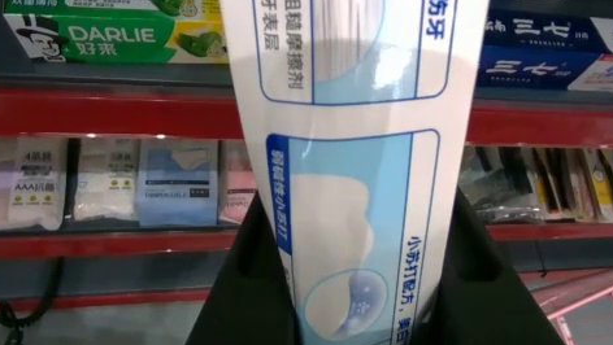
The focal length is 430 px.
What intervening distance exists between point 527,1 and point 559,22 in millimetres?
111

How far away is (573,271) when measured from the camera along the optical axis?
1255 mm

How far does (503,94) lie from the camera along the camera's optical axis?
0.372m

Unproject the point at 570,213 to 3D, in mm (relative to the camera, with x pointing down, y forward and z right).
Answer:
(84, 845, 535)

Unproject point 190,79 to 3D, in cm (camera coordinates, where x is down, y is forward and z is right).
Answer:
(-6.9, 32.2, -8.8)

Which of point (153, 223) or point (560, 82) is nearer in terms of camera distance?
point (560, 82)

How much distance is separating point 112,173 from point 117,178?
0.012 m

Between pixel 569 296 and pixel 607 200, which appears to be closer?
pixel 569 296

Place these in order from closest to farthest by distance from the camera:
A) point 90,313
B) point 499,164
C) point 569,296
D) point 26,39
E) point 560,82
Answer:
point 26,39
point 560,82
point 569,296
point 499,164
point 90,313

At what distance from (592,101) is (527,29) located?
0.393 ft

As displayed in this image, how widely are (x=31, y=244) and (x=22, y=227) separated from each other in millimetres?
33

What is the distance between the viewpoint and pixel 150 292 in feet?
3.353

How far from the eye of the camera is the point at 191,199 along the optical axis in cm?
67.2

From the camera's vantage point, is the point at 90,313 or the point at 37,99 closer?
the point at 37,99

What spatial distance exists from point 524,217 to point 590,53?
1.806 feet

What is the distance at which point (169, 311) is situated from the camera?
1066 mm

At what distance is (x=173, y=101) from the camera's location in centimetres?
31.7

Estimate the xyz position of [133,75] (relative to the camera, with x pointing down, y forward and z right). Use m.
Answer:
(-0.071, 0.314, -0.128)

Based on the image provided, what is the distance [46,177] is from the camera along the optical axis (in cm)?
66.3

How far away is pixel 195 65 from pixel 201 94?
0.025 m

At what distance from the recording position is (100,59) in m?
0.309

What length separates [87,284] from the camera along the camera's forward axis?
1002 mm

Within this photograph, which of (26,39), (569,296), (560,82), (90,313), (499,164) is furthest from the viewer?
(90,313)
